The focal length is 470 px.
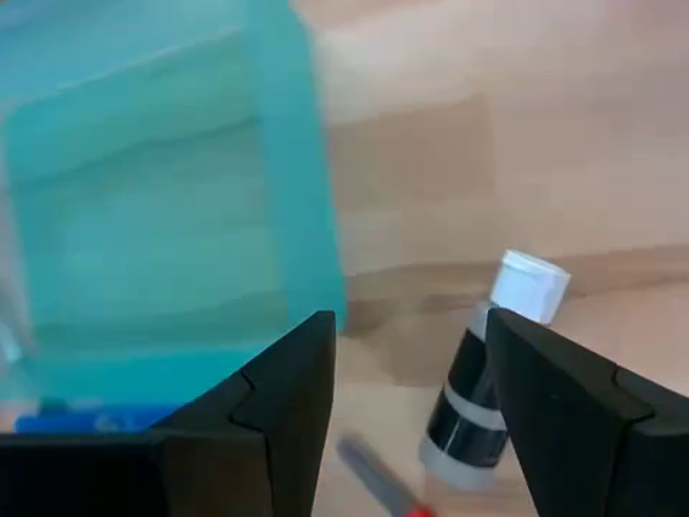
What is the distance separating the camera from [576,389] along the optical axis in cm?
7.0

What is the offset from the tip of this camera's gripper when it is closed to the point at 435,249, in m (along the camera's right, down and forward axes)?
(0.025, -0.022, 0.108)

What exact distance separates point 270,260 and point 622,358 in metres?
0.173

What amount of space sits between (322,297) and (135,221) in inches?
5.11

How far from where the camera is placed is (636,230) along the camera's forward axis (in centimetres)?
18.2

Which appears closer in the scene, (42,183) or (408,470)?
(408,470)

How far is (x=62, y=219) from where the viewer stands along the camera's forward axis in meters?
0.312

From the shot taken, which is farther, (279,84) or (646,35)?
(279,84)

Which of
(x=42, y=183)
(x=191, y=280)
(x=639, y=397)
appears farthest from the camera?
(x=42, y=183)

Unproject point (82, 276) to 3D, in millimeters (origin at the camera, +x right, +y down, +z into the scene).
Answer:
(-167, 12, 310)

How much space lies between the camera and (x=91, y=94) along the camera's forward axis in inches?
11.51

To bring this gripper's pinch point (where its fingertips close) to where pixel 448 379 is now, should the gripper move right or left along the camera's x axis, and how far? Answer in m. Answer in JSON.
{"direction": "right", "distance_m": 0.026}

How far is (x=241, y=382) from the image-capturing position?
7.2 centimetres

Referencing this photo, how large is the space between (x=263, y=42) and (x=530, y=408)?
0.728ft

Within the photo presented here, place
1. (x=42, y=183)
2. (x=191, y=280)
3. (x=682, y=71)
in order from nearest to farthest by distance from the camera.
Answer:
(x=682, y=71), (x=191, y=280), (x=42, y=183)

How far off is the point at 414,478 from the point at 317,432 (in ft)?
0.554

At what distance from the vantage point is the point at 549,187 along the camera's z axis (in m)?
0.194

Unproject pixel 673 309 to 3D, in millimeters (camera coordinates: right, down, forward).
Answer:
(134, 21, 179)

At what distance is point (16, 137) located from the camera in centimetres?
32.2

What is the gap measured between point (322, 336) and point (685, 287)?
0.544ft

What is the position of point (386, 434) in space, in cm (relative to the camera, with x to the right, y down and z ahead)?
(2.2, 8.9, 23.4)

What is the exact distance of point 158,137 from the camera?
0.275 meters

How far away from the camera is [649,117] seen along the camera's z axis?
17.7cm

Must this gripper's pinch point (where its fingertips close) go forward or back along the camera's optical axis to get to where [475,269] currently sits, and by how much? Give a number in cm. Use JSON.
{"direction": "forward", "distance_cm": 10.2}

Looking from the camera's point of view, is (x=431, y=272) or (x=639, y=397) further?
(x=431, y=272)

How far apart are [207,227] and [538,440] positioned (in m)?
0.220

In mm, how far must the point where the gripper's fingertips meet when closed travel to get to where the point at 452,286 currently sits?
111
